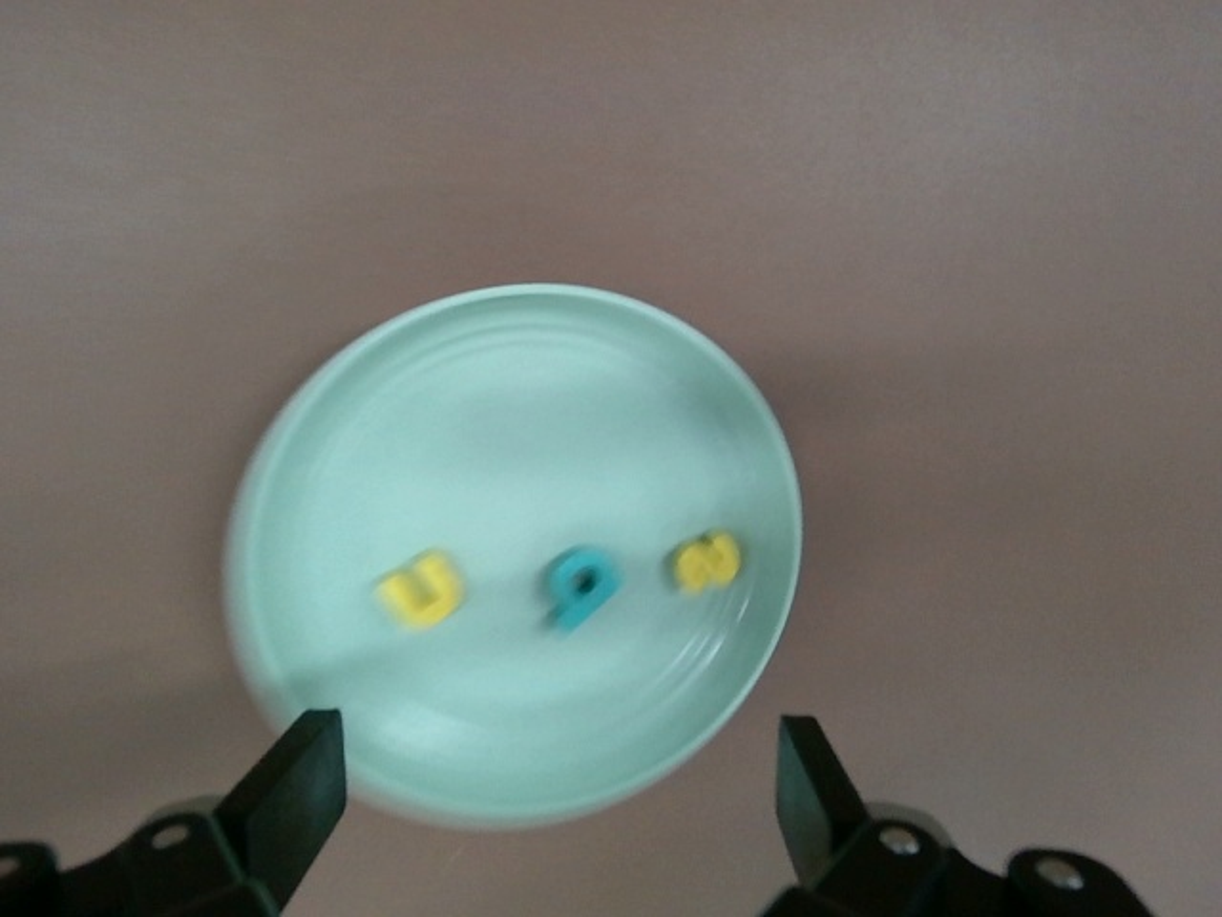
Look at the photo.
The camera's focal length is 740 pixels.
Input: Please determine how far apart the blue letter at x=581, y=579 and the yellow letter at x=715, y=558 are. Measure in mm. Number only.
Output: 53
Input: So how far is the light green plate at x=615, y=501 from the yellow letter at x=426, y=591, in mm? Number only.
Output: 78
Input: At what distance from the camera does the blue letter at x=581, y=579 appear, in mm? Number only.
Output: 288
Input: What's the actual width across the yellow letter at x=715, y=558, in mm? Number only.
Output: 19
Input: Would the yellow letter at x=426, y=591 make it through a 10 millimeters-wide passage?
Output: no
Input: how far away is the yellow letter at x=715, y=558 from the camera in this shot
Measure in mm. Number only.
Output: 293
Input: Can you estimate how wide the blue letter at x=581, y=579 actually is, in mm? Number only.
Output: 26
